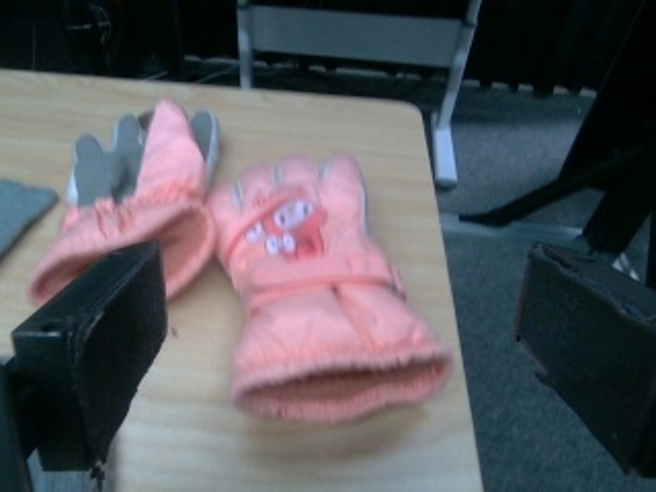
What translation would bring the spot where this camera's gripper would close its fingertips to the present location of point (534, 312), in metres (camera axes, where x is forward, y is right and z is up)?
(-0.022, 0.040, -0.007)

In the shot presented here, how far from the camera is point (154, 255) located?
0.284 ft

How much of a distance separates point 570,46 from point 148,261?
7.329 feet

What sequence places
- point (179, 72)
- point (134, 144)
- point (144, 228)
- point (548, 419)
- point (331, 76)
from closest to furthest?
1. point (144, 228)
2. point (134, 144)
3. point (548, 419)
4. point (179, 72)
5. point (331, 76)

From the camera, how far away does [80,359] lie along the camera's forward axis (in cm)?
6.0

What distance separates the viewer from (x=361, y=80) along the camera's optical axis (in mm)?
2012

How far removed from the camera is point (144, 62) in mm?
1924

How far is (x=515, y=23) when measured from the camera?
1848 millimetres

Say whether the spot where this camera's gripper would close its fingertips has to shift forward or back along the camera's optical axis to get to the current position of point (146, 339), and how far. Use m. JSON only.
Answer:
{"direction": "back", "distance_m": 0.031}

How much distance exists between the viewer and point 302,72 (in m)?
2.031

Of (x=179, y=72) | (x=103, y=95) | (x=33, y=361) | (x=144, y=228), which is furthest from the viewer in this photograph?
(x=179, y=72)

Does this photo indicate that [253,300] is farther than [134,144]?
No

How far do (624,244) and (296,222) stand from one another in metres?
1.250

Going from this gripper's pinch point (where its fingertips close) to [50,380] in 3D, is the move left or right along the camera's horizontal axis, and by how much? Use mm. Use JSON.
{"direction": "left", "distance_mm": 39}

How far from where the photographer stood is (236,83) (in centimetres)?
189.4

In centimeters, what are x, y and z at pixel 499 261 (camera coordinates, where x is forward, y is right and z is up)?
(120.8, 44.9, -4.1)

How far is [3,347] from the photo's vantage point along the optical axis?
221 millimetres

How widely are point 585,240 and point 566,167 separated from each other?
215mm

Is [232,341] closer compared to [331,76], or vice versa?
[232,341]

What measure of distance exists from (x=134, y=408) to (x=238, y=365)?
0.065m

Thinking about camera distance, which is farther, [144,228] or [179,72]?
[179,72]

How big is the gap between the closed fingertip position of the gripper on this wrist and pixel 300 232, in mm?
134

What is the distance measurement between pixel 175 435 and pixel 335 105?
0.358 m

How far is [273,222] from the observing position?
0.254 meters

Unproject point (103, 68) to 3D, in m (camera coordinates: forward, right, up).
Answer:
(1.734, -0.909, 0.719)

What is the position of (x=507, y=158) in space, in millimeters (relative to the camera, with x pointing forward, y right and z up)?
(1608, 626, 306)

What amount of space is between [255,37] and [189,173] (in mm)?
1466
